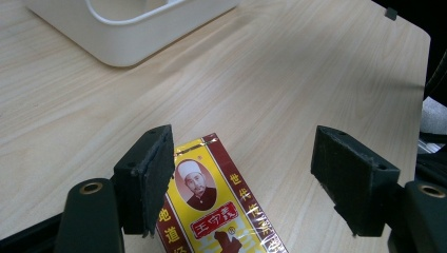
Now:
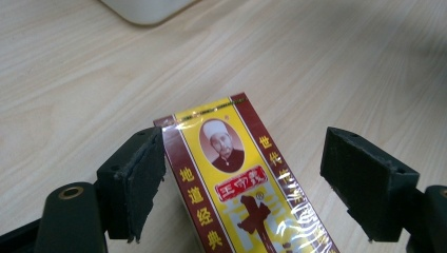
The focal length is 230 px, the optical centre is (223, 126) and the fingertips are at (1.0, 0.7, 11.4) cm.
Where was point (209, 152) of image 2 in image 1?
[184, 191]
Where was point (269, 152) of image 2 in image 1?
[239, 188]
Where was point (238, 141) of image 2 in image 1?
[211, 180]
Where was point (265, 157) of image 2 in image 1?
[235, 193]
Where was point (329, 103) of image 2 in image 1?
[292, 137]
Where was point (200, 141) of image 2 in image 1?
[176, 182]
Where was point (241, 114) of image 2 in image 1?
[213, 153]
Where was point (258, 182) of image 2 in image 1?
[230, 217]
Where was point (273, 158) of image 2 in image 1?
[243, 194]
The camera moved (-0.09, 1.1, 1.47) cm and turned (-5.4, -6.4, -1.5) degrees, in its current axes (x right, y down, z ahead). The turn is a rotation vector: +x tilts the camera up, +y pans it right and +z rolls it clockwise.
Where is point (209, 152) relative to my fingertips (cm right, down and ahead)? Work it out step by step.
Same point in image 1: (184, 191)
Lens distortion: small
Corrected for the turn = (184, 191) rotated by (5.4, 6.4, 1.5) degrees = (209, 167)
Parallax in y = 167 - 152 = 15 px
Pixels from centre = 167 - 126 = 41 px
Depth = (focal length · move down - pixels from centre · move ahead) / parallax = (230 · 1.1 - 41 · 1.47) / 15 = (253 - 60.27) / 15 = 192.73 / 15 = 12.8 cm
Right of the camera = (x - centre x) · depth / focal length = (209 - 223) · 12.8 / 230 = -0.8 cm
Down from the camera = (y - centre y) · depth / focal length = (152 - 126) · 12.8 / 230 = 1.4 cm
From the fingertips = (right, down, depth) - fingertips = (-0.8, 1.4, 12.8) - (1.0, 0.7, 11.4) = (-1.8, 0.7, 1.4) cm
Between the fingers? maybe
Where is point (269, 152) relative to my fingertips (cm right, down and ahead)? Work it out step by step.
Same point in image 1: (239, 188)
Lens distortion: small
Corrected for the turn = (239, 188) rotated by (5.4, 6.4, 1.5) degrees = (263, 167)
Parallax in y = 167 - 152 = 15 px
Pixels from centre = 167 - 126 = 41 px
Depth = (focal length · move down - pixels from centre · move ahead) / parallax = (230 · 1.1 - 41 · 1.47) / 15 = (253 - 60.27) / 15 = 192.73 / 15 = 12.8 cm
Right of the camera = (x - centre x) · depth / focal length = (269 - 223) · 12.8 / 230 = 2.6 cm
Down from the camera = (y - centre y) · depth / focal length = (152 - 126) · 12.8 / 230 = 1.4 cm
From the fingertips = (right, down, depth) - fingertips = (2.6, 1.4, 12.8) - (1.0, 0.7, 11.4) = (1.6, 0.7, 1.4) cm
Between the fingers? maybe
